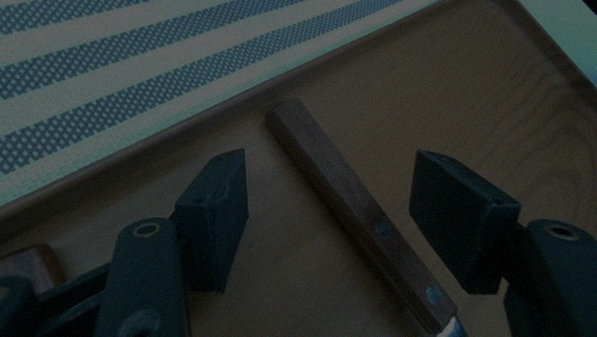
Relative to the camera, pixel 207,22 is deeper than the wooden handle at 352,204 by 2.3 cm.
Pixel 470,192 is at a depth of 7.2 cm.
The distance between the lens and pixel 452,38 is 20.8 cm.
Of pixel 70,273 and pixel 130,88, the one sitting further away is pixel 130,88.
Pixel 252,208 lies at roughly 10.9 cm from the camera.
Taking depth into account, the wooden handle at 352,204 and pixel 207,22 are 10.2 cm apart.
